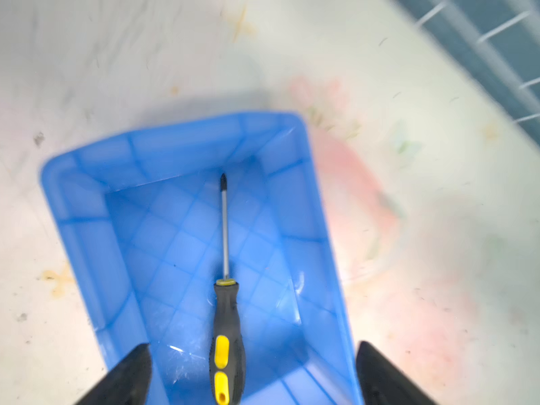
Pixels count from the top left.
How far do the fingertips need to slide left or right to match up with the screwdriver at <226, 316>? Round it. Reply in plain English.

Laterally, the screwdriver at <226, 316> lies away from the gripper tips by 2 centimeters left.

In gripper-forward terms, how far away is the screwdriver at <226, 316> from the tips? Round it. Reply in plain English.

The forward offset of the screwdriver at <226, 316> from the gripper's fingertips along the approach axis is 6 centimeters.

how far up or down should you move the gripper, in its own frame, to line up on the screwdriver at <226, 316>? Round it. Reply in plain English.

In the gripper's frame, the vertical correction needed to align with the screwdriver at <226, 316> is 5 centimeters down.

